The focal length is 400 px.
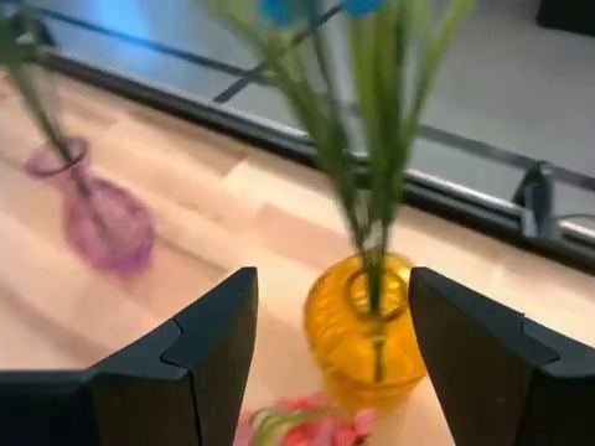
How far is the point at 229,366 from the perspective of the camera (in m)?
0.08

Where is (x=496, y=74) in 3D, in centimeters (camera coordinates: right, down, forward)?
(95.2, -70.9, 188.7)

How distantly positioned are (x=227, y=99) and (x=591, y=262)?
1849mm

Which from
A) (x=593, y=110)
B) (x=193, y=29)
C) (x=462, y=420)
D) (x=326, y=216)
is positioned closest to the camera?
(x=462, y=420)

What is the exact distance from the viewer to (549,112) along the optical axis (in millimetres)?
1684

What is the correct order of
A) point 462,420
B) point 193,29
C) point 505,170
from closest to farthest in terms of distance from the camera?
point 462,420
point 505,170
point 193,29

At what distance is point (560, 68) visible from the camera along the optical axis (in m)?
1.87

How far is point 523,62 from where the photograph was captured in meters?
1.92

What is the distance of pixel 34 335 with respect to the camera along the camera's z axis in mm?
298

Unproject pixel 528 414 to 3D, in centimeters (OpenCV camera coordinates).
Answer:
(3.6, 3.0, 6.1)

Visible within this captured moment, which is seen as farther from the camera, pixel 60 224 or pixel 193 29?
pixel 193 29

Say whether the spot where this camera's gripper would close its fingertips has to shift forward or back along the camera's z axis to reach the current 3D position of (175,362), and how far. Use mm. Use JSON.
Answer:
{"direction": "back", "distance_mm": 50}

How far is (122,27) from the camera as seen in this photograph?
2.52 m

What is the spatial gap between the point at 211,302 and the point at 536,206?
11.45 inches

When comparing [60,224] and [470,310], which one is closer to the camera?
[470,310]

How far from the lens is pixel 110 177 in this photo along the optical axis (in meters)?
0.40

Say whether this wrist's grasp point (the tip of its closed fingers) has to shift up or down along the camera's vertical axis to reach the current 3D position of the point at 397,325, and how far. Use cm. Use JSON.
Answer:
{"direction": "down", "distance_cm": 2.9}

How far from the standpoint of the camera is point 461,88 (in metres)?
1.84

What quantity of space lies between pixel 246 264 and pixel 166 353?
25.8cm

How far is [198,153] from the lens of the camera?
1.342ft

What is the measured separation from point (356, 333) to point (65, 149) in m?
0.21

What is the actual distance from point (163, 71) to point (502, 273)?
7.281 feet

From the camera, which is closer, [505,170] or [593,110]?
[505,170]

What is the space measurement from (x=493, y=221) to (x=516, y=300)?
6.1 centimetres

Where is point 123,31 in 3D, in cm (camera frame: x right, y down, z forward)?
(-108.1, -119.0, 248.6)

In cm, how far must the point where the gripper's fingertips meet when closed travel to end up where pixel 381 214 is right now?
6.3

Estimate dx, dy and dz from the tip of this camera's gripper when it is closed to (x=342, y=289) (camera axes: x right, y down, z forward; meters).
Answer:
(0.009, 0.014, 0.082)
